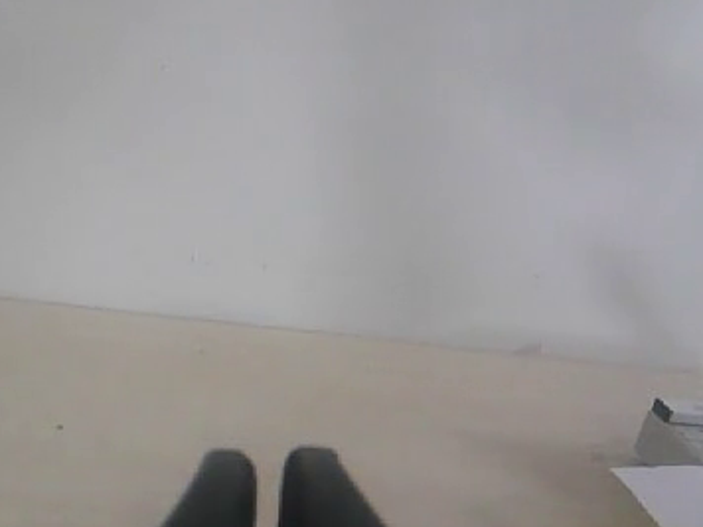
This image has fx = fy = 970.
Operator: how about pixel x=180, y=273, is it farther than 0.34 meters from the camera
Robot: yes
Operator: How far back from the lens is pixel x=241, y=374?
Robot: 0.651 meters
Operator: What's the z-distance of pixel x=662, y=259 from the camera?
Robot: 0.778 meters
Operator: Give the depth of pixel x=472, y=364 relative to the camera.
Robot: 0.744 meters
Operator: Is the gap between the camera and pixel x=289, y=295 smaller than 1 meter?
Robot: yes
Operator: How far does pixel x=180, y=273 sit from pixel x=630, y=429?
Robot: 0.338 meters
Operator: What depth would a depth sensor at the camera report for pixel x=297, y=200?
Robot: 0.701 meters
Operator: depth of pixel x=630, y=429
Robot: 0.693 meters
